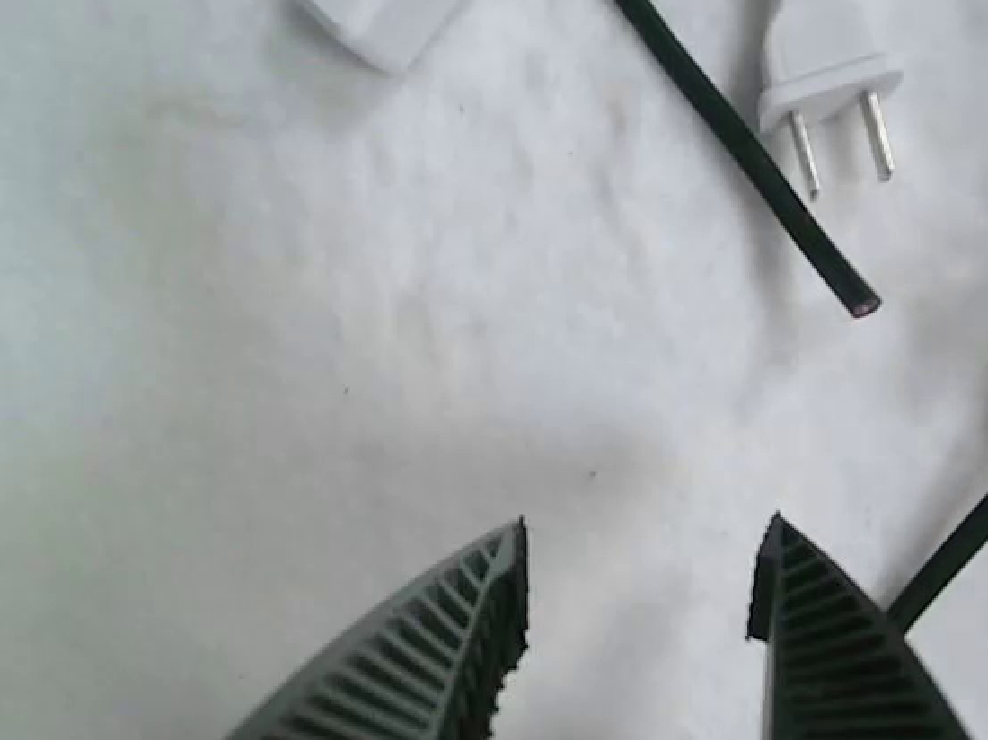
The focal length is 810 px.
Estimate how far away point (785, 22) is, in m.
0.134
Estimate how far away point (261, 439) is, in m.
0.165
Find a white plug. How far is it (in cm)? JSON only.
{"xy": [821, 61], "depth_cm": 13.2}
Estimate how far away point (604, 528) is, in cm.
15.4
